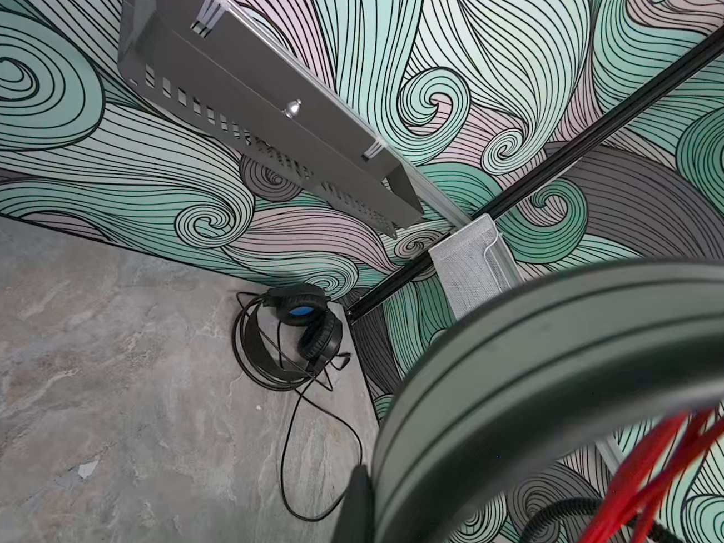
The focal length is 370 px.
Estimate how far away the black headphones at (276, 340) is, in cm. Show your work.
Physical size ≈ 18.2 cm
Opposite edges: (245, 356), (332, 313)
Apparent size = sqrt((332 - 245)^2 + (356 - 313)^2) = 97 px
Distance = focal length * physical size / apparent size = 370 * 18.2 / 97 = 69.4 cm
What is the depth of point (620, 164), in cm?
74.8
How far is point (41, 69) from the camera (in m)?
0.412
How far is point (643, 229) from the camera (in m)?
0.700
